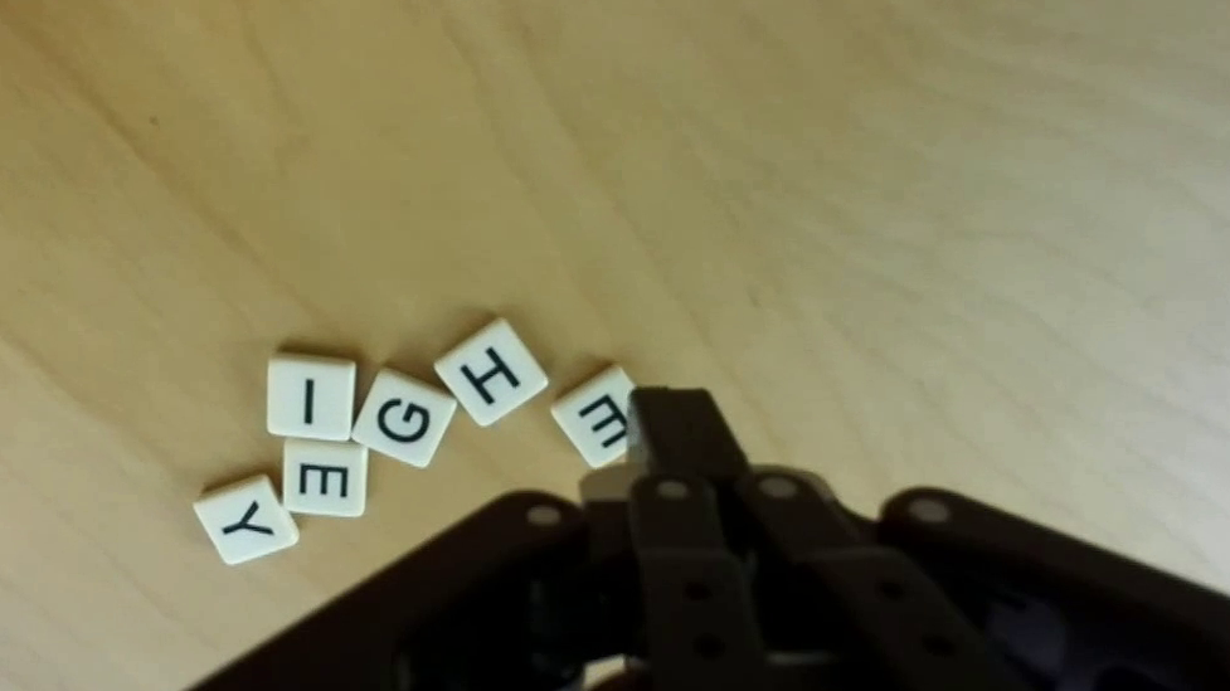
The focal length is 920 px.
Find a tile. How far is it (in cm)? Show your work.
Location: (408, 410)
Opposite edges: (366, 402), (442, 435)
Apparent size = √((442 - 366)² + (435 - 402)²) = 83 px
Actual size ≈ 1.9 cm
Depth = focal length · actual size / apparent size = 920 · 1.9 / 83 = 21.1 cm
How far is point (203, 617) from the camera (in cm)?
23.1
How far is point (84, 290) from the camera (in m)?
0.201
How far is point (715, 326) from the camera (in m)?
0.203
